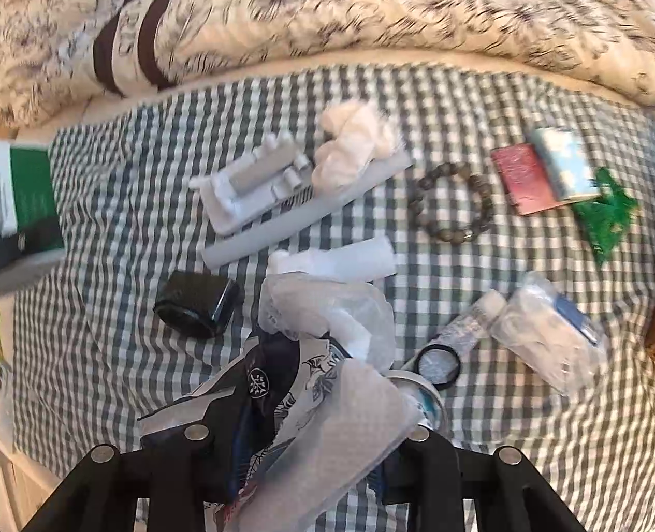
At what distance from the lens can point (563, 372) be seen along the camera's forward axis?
216 millimetres

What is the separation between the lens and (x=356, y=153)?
287 millimetres

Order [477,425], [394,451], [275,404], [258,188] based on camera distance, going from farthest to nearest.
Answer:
[258,188], [477,425], [275,404], [394,451]

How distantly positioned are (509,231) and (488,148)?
0.287 feet

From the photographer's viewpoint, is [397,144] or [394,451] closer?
[394,451]

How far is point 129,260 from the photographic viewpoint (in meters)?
0.33

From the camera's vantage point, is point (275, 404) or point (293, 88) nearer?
point (275, 404)

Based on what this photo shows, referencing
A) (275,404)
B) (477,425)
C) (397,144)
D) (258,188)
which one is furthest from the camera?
(258,188)

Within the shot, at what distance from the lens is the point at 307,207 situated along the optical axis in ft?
1.02

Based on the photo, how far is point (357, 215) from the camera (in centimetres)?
30.5

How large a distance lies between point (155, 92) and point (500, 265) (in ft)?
1.69

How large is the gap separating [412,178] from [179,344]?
287mm

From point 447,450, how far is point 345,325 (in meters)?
0.05

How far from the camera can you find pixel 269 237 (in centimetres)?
30.8

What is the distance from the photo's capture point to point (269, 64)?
342 mm

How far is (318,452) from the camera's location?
2.75 inches

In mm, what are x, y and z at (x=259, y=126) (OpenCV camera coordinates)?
(-80, -171, 356)

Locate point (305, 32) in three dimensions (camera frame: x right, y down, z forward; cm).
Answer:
(-2.0, -27.7, 30.2)

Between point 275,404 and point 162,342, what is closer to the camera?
point 275,404

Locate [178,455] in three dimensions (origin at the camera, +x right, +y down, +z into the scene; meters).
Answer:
(-0.035, 0.044, 0.059)

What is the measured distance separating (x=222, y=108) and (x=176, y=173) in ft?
0.35

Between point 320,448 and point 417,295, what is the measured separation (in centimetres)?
22.5

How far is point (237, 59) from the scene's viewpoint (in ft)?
1.10
